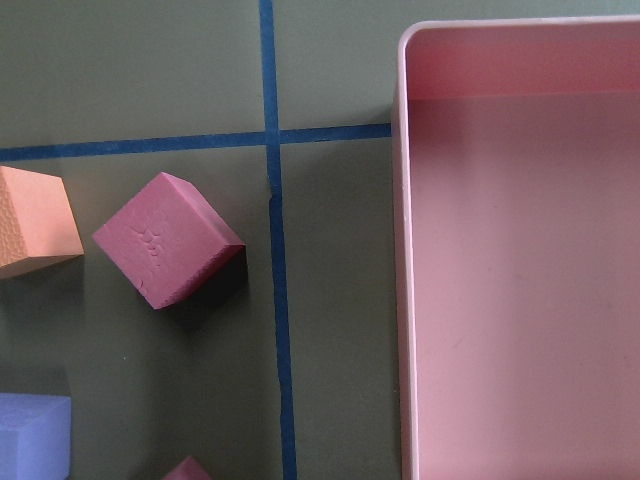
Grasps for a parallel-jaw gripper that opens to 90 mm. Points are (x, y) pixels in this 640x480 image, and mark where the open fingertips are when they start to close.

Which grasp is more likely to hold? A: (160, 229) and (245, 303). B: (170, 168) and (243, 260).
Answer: B

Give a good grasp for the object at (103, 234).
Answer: [[137, 189], [239, 270]]

